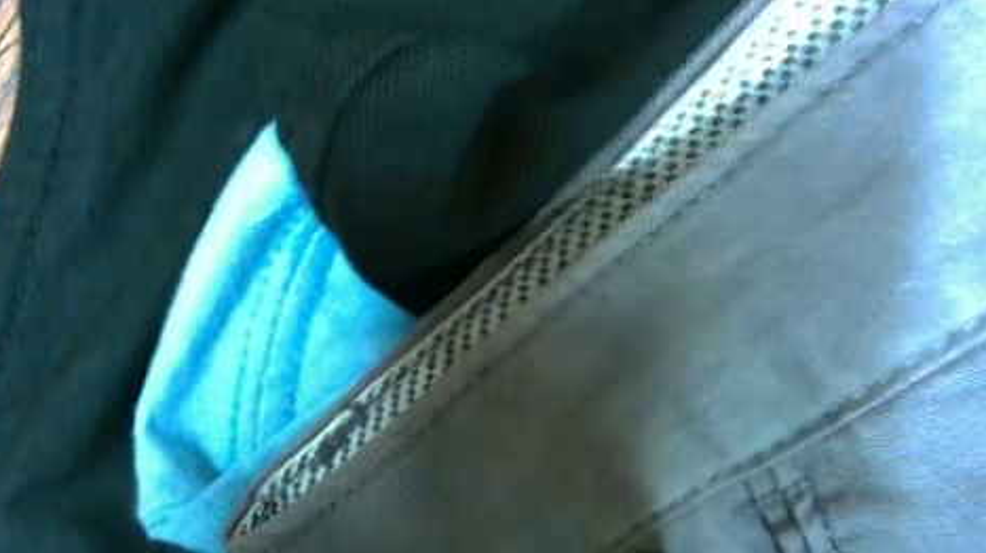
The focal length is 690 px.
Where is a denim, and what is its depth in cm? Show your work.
Position in the image: (281, 328)
Edge pixels: (139, 503), (330, 236)
Size in pixels = √((330 − 139)² + (503 − 236)²) = 328 px
True size ≈ 4.5 cm
Distance = focal length × true size ÷ size in pixels = 690 × 4.5 ÷ 328 = 9.5 cm
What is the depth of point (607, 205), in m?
0.077
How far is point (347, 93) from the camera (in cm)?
8.3
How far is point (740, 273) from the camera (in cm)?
7.8
